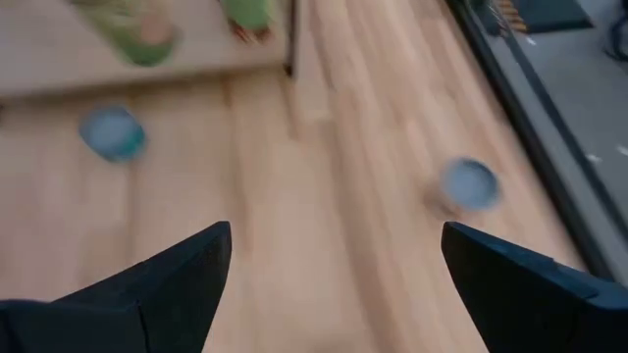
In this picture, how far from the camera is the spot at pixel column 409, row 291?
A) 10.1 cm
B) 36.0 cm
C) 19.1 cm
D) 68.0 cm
B
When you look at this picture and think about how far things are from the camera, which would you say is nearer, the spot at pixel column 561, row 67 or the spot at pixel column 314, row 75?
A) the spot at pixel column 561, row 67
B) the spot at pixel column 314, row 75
B
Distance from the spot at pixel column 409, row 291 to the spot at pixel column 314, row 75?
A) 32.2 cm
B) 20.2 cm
A
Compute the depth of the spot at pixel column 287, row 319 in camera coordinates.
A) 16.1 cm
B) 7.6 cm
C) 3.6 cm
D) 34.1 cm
D
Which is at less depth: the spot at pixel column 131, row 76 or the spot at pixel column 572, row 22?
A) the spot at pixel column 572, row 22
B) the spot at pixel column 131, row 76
B
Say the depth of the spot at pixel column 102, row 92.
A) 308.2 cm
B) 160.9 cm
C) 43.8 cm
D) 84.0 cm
C
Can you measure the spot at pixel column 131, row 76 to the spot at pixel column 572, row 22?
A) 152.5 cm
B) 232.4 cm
B
